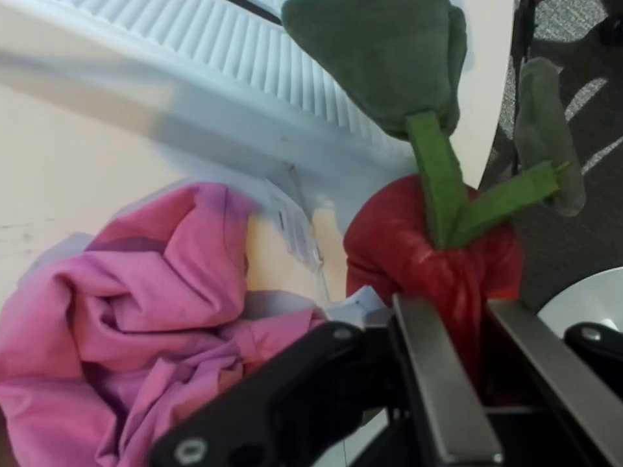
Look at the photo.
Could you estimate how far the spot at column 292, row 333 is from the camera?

269 millimetres

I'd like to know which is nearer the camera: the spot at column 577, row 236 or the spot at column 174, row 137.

The spot at column 174, row 137

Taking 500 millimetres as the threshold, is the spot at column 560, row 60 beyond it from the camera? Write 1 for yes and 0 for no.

1

